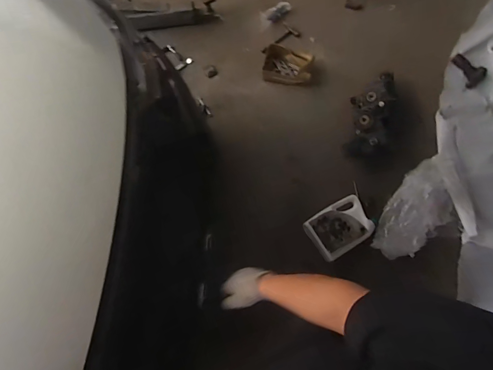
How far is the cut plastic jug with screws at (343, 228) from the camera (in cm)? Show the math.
Edge pixels: (310, 239), (362, 206)
Actual size ≈ 29.0 cm
Size in the image = √((362 - 310)² + (239 - 206)²) = 62 px
Focal length ≈ 310 px
Depth = focal length × actual size / size in the image = 310 × 29.0 / 62 = 145.0 cm
